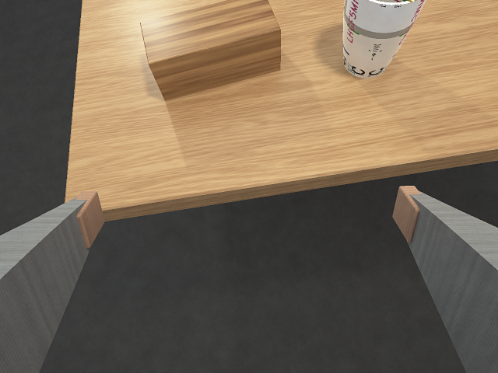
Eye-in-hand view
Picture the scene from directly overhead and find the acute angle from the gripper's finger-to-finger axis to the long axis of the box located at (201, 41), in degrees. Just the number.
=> 14
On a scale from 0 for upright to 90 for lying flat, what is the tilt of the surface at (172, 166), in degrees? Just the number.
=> 90
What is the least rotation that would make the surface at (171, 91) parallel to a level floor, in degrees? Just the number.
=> 90
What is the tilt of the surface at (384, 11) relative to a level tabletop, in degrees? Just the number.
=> 88
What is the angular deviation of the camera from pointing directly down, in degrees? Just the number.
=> 25
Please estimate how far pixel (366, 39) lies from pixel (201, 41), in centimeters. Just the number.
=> 14.8
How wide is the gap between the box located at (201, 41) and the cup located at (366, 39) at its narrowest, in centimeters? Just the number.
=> 5.8
